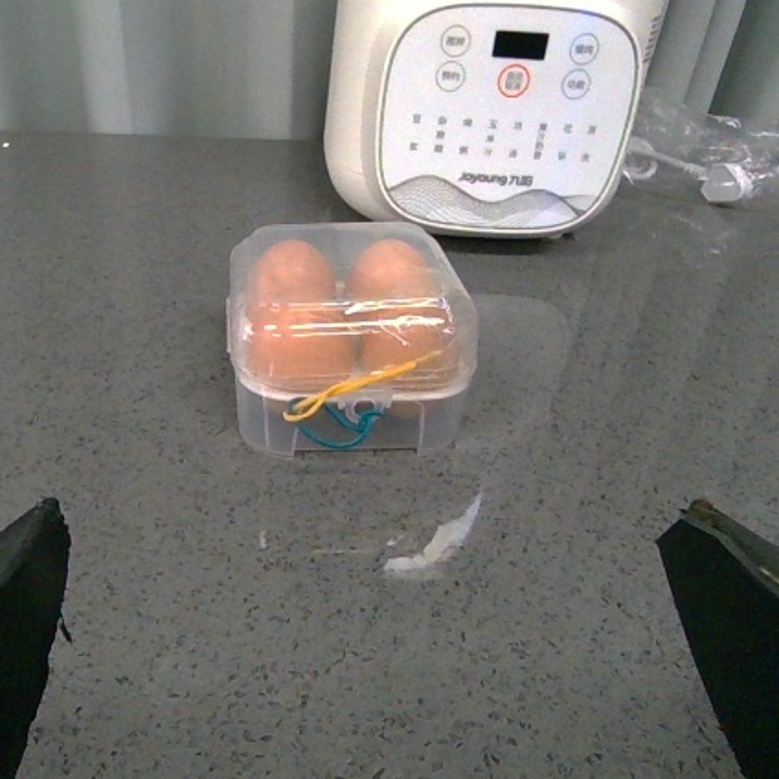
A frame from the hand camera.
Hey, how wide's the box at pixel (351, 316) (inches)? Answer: The box at pixel (351, 316): about 3.9 in.
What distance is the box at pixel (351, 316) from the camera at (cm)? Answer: 28.0 cm or so.
